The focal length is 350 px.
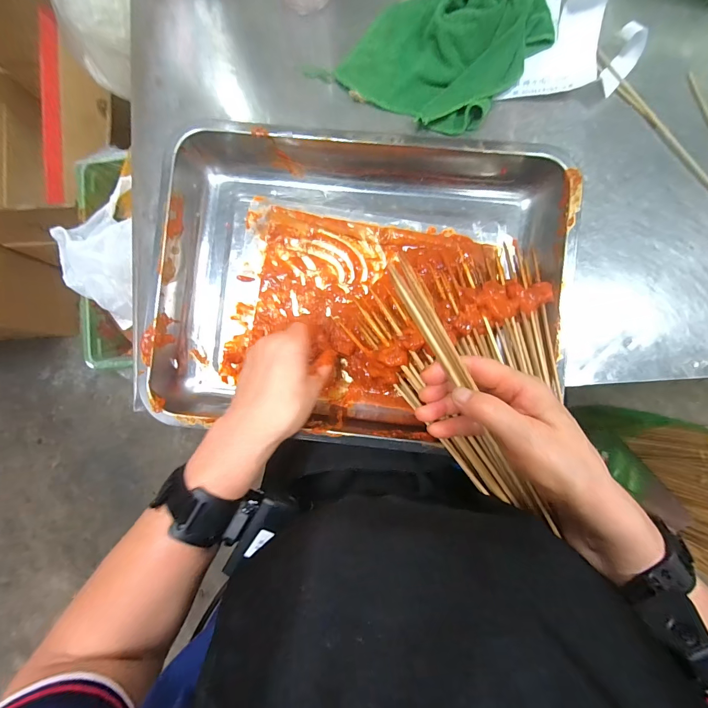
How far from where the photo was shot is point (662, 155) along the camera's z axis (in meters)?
0.374

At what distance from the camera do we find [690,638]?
0.575ft

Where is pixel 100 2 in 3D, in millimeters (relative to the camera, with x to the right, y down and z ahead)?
(-326, -452, 445)

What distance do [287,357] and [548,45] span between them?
0.446 meters

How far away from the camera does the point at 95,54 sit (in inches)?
20.52

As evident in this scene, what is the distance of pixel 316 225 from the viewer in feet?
1.191

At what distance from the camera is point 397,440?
0.320 m

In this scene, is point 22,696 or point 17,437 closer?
point 22,696

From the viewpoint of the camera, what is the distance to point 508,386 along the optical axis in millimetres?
232

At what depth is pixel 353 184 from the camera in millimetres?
371

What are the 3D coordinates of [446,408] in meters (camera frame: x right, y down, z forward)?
(0.070, 0.042, 0.264)

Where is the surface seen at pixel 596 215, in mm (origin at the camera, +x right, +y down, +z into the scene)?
(259, -148, 369)

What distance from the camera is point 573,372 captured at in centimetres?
36.7

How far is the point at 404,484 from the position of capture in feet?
1.061

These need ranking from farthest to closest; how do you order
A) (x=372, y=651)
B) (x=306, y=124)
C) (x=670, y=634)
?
(x=306, y=124)
(x=670, y=634)
(x=372, y=651)

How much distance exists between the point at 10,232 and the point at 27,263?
7.9cm

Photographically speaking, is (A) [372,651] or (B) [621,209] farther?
(B) [621,209]

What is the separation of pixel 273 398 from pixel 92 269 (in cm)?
48.5

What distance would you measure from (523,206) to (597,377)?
19.3 cm

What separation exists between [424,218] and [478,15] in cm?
20.6

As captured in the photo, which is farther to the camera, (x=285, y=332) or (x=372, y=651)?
(x=285, y=332)

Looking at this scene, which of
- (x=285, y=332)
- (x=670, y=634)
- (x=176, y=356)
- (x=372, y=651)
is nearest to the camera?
(x=372, y=651)

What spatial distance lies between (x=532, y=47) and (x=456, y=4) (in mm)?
95
